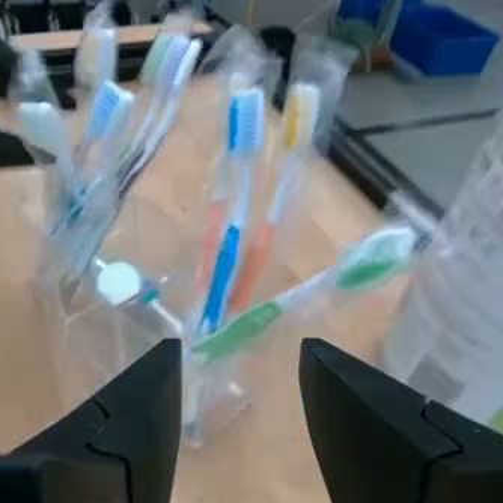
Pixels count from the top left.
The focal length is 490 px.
* **fingertip distance (the green toothbrush at (380, 256)):** 7.3 cm
